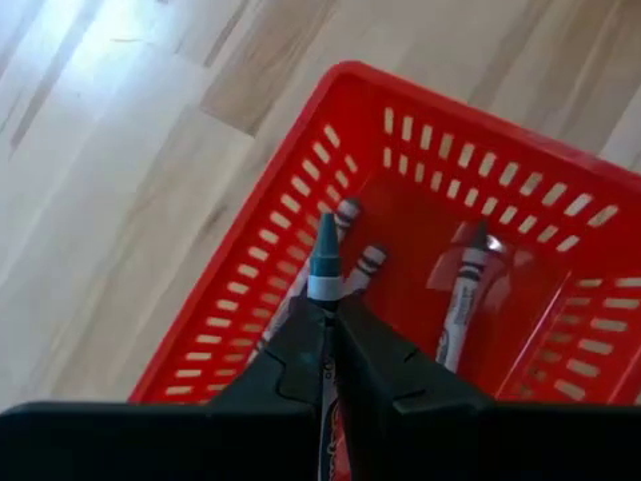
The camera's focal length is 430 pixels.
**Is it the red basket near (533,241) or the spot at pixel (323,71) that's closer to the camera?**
The red basket near (533,241), it seems.

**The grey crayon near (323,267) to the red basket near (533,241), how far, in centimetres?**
Looks like 10.1 cm.

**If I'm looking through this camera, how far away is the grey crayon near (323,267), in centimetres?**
Approximately 9.7 cm.

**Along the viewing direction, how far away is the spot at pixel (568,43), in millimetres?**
Roughly 183 mm.

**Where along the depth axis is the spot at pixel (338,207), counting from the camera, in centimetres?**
Depth: 18.0 cm.

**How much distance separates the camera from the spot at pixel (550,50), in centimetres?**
Looks like 18.4 cm.

